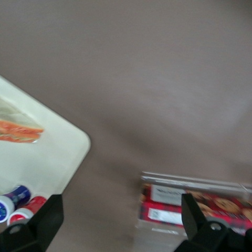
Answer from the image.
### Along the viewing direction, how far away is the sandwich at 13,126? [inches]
17.3 inches.

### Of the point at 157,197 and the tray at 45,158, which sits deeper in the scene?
The tray at 45,158.

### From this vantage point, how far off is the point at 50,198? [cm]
13.3 centimetres.

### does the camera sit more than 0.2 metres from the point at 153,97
Yep.

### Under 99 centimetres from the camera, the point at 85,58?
Yep.

